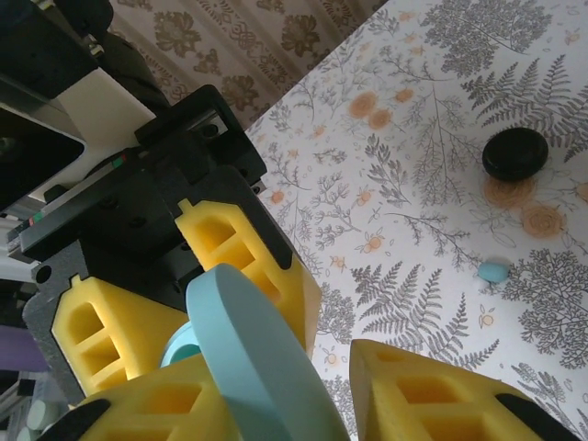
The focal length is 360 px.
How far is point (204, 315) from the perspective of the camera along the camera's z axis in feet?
0.219

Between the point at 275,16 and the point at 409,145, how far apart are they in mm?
333

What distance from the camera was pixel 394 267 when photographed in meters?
0.345

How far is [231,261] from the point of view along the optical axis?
112mm

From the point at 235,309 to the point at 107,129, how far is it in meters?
0.090

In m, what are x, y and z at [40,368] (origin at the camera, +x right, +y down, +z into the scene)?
(-0.483, 0.281, 0.670)

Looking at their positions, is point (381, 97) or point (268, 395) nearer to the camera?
point (268, 395)

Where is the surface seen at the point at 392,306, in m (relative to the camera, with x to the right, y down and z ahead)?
(0.089, 0.080, 0.331)

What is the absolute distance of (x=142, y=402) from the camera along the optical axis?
2.49 inches

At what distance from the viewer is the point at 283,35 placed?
23.12 inches

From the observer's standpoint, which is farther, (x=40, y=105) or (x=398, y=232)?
(x=398, y=232)

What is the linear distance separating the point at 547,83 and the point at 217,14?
449mm

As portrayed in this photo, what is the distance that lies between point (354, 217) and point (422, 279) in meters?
0.106

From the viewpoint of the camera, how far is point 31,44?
79 mm

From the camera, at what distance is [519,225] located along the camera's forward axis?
11.56 inches

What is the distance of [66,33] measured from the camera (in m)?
0.081

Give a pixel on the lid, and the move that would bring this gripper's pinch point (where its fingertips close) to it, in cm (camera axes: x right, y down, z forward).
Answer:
(253, 354), offset (-0.9, -1.2, -3.0)

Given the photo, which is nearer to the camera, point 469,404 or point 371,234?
point 469,404

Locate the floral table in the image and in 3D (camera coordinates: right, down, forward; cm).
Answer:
[432, 119], at (14.7, -10.9, 38.8)
